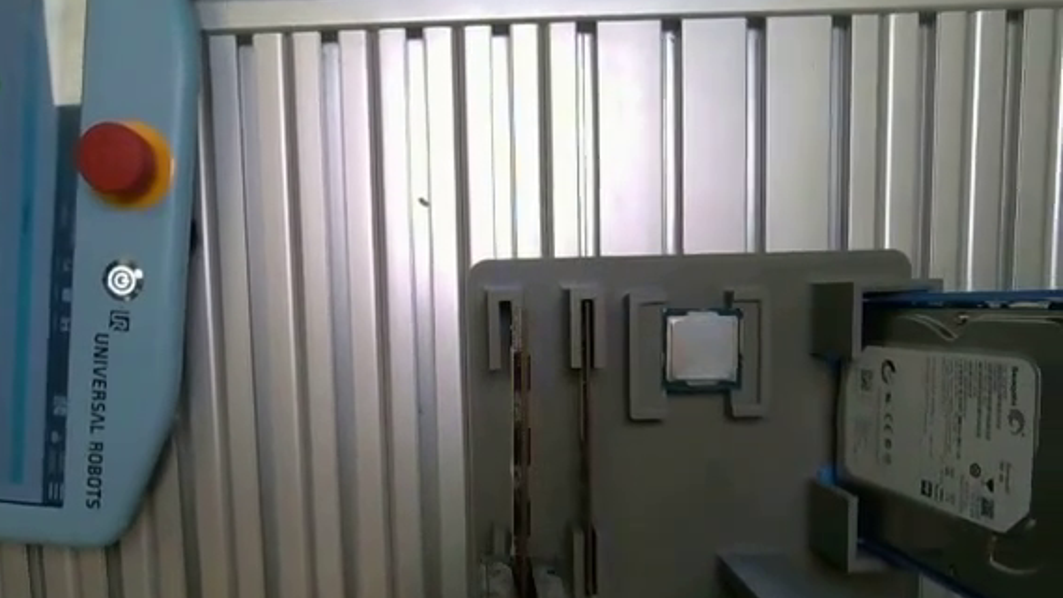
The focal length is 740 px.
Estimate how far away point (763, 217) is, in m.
0.347
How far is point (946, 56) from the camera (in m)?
0.339
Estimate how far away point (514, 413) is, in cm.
34.1
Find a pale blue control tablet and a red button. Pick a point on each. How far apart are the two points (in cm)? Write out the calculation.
Pale blue control tablet: pixel (36, 42), depth: about 31.5 cm
Red button: pixel (114, 157), depth: about 29.8 cm
Gap across the image: about 7.0 cm
Depth gap = 31.5 - 29.8 = 1.7 cm
Straight-line distance = sqrt(gap across the image^2 + depth gap^2) = sqrt(7.0^2 + 1.7^2) = 7.2 cm
